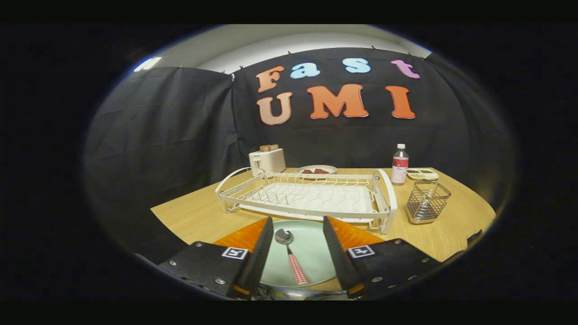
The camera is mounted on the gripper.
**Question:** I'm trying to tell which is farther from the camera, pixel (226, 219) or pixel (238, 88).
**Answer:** pixel (238, 88)

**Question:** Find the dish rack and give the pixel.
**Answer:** (306, 198)

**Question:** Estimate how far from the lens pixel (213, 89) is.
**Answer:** 88 cm

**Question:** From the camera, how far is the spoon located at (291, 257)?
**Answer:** 19 cm

